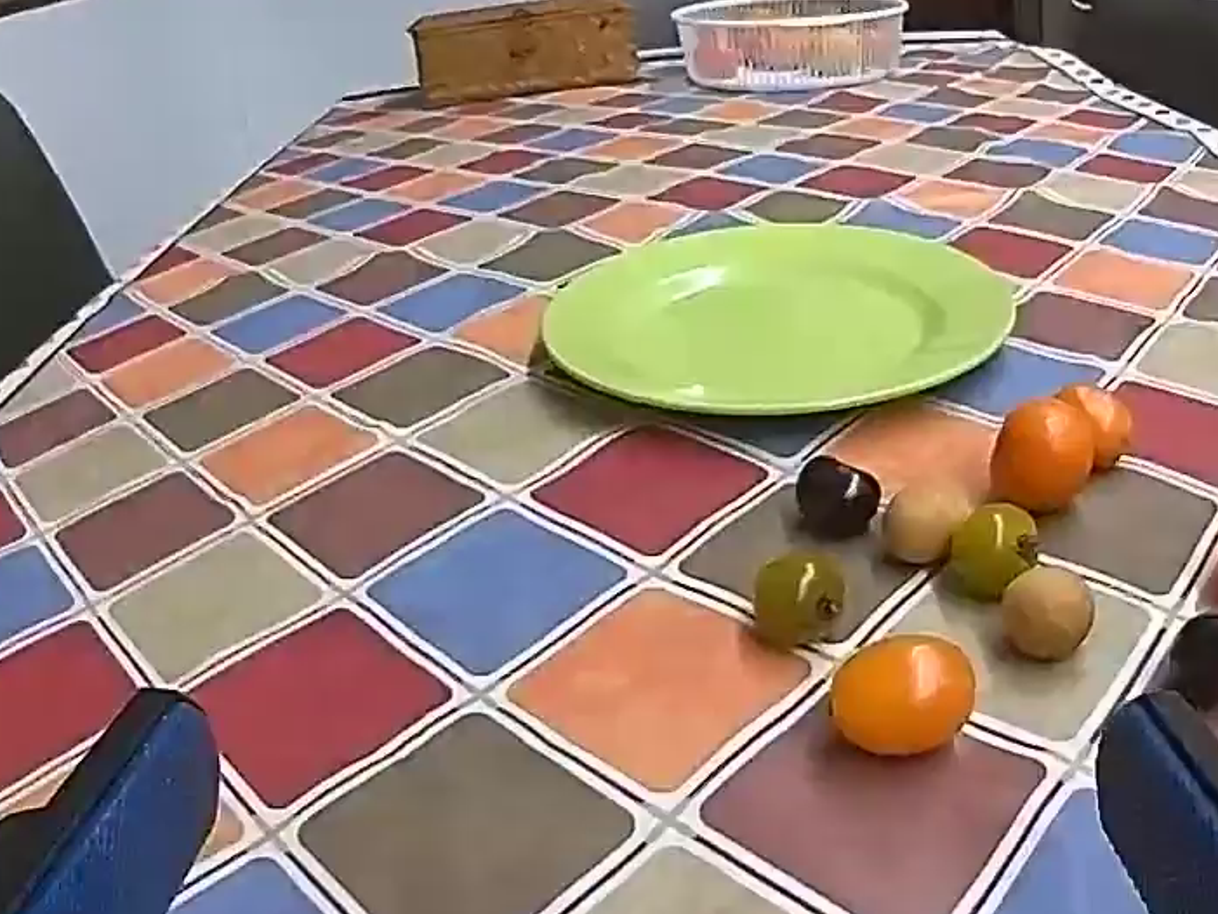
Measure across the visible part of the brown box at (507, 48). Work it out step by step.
Physical size: about 24.3 cm
Edges: (417, 59), (631, 35)
Apparent size = sqrt((631 - 417)^2 + (59 - 35)^2) = 215 px
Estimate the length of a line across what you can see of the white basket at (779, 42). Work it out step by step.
Physical size: about 23.4 cm
Edges: (681, 42), (900, 42)
Apparent size = 900 - 681 = 219 px
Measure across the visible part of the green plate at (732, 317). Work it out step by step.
Physical size: about 21.5 cm
Edges: (544, 319), (1012, 319)
Apparent size = 1012 - 544 = 468 px
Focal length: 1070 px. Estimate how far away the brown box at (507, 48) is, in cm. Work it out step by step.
Depth = focal length * physical size / apparent size = 1070 * 24.3 / 215 = 120.9 cm
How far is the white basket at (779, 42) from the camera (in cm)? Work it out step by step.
Depth = focal length * physical size / apparent size = 1070 * 23.4 / 219 = 114.3 cm
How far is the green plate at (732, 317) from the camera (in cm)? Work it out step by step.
Depth = focal length * physical size / apparent size = 1070 * 21.5 / 468 = 49.2 cm
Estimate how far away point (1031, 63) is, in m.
1.129
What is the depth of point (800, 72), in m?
1.081
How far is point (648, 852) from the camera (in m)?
0.244
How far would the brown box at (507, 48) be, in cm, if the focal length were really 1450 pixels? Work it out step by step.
Depth = focal length * physical size / apparent size = 1450 * 24.3 / 215 = 163.9 cm
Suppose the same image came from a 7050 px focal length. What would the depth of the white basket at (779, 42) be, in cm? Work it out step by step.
Depth = focal length * physical size / apparent size = 7050 * 23.4 / 219 = 753.3 cm
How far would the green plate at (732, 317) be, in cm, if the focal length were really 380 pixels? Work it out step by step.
Depth = focal length * physical size / apparent size = 380 * 21.5 / 468 = 17.5 cm
